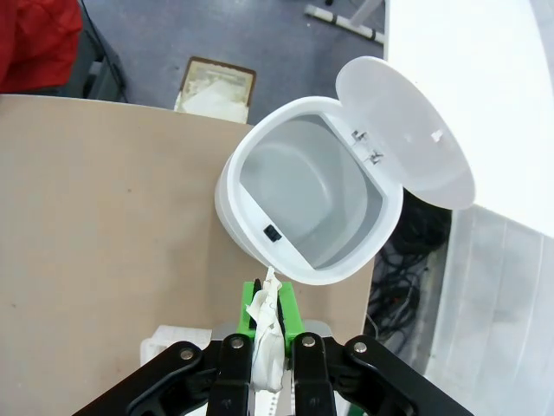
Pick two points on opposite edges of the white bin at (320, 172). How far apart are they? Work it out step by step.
Actual span ≈ 13.2 cm
Edges: (288, 104), (381, 246)
Span in pixels = √((381 - 288)² + (246 - 104)²) = 170 px
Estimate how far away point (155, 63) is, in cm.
115.6
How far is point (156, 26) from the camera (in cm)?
115.2
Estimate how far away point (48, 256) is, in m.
0.289
